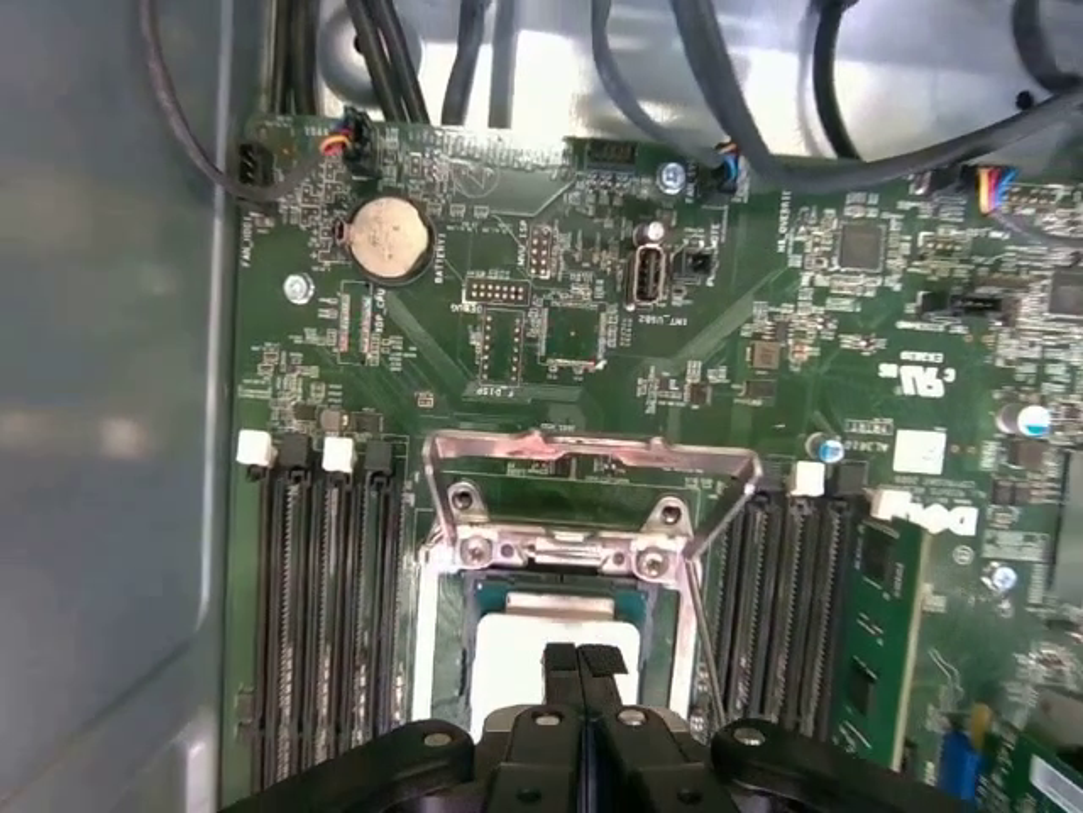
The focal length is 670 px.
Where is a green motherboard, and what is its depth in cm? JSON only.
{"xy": [840, 356], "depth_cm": 18.1}
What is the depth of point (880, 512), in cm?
16.5
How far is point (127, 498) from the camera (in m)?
0.140
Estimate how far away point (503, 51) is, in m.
0.187
